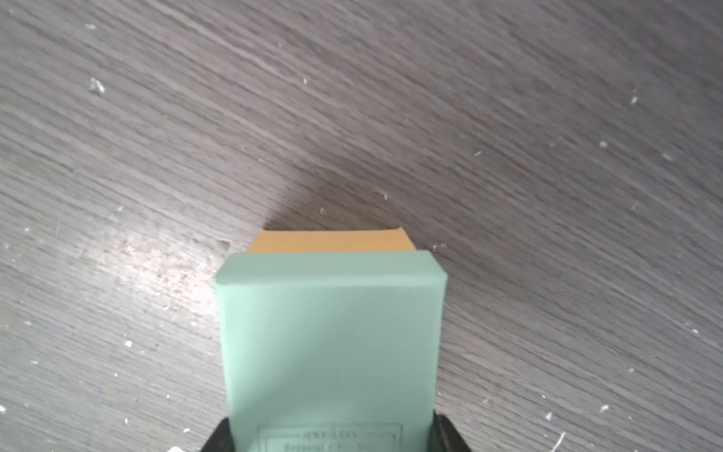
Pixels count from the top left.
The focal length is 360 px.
[request] I want to know how far the spot at [584, 259] is from the camera. Spell it out.
[reply] Thirteen centimetres
[request] Say how far the spot at [373, 412] is from the spot at [140, 425]. Spell it out.
[reply] Eleven centimetres
[request] Estimate depth: the spot at [339, 397]. Spell it out.
[reply] Eight centimetres
[request] How far back from the lens is the spot at [73, 256]? Spell it out.
[reply] Twelve centimetres
[request] is the spot at [418, 244] further away than 17 centimetres from cam
(Y/N)
[reply] N
[request] Please report the distance between the lens and the spot at [373, 412]. Spell it out.
[reply] Eight centimetres
